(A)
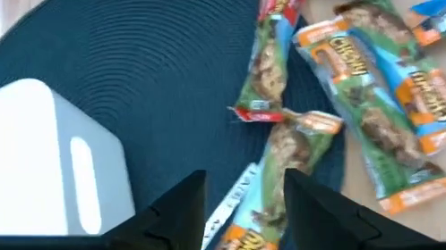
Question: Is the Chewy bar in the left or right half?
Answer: Right.

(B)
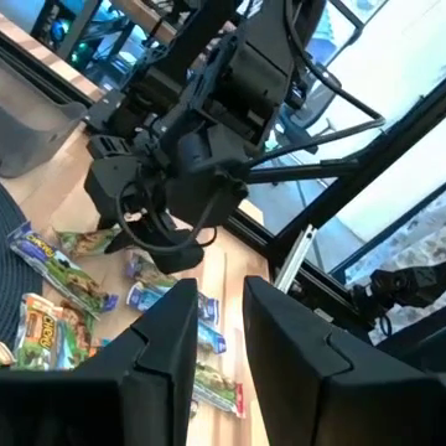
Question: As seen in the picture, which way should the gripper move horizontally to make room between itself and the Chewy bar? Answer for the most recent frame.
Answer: Right.

